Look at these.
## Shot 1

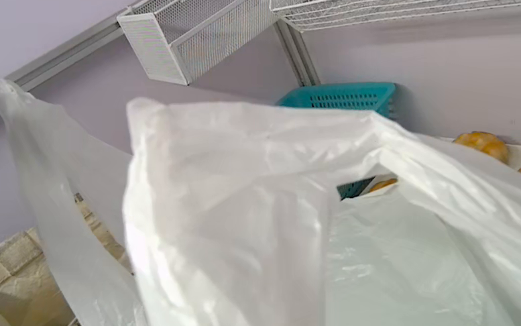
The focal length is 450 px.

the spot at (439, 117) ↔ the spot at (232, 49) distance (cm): 35.0
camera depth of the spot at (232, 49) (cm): 66.0
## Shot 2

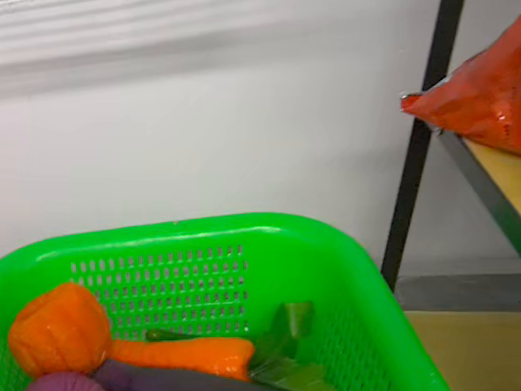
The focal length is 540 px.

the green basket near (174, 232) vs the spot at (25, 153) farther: spot at (25, 153)
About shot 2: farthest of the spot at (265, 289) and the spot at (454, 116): spot at (265, 289)
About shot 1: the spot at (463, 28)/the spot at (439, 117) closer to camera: spot at (463, 28)
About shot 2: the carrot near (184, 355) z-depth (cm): 37.9
